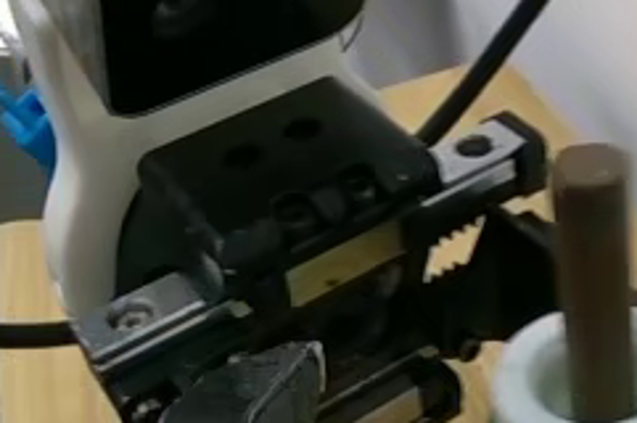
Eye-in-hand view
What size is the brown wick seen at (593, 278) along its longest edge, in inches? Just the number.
1.1

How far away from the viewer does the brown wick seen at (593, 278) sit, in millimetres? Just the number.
97

